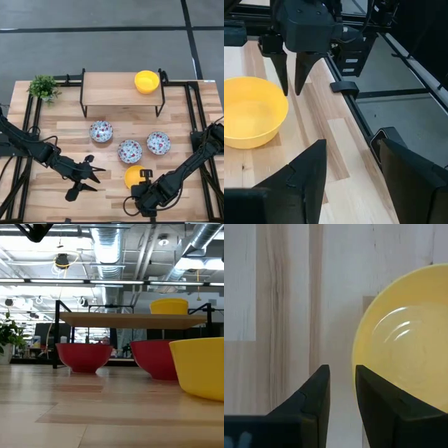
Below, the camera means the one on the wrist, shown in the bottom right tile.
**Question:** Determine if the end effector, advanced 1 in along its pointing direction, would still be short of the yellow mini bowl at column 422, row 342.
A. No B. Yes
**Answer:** B

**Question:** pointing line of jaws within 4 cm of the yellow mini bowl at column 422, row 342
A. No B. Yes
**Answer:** A

